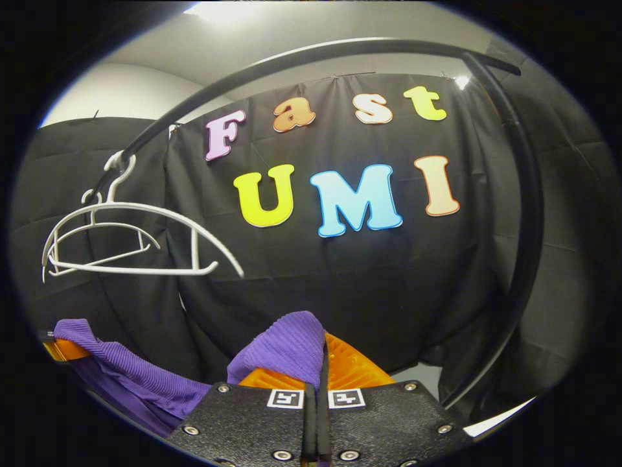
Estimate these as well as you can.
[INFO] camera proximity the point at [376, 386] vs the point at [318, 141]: point at [376, 386]
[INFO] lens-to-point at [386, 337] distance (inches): 35
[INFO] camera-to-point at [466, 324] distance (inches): 31
